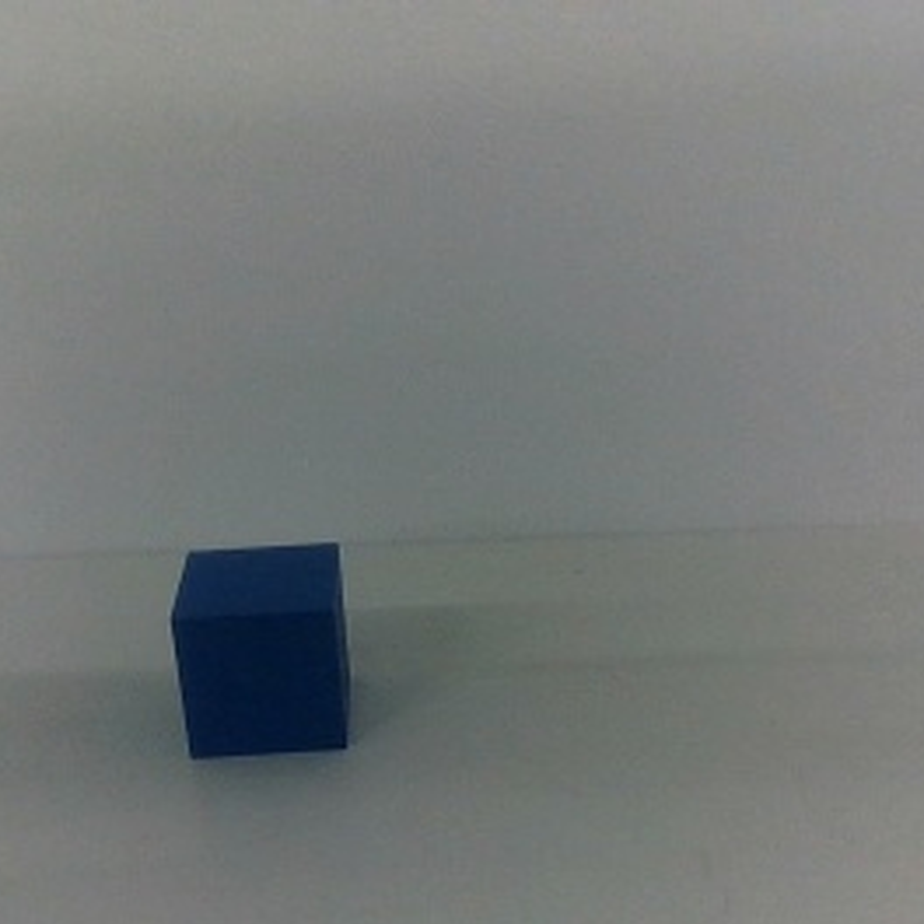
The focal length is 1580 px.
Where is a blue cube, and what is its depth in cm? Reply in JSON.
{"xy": [260, 649], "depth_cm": 48.9}
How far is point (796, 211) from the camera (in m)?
0.60
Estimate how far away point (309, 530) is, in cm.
66.9
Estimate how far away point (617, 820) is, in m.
0.47
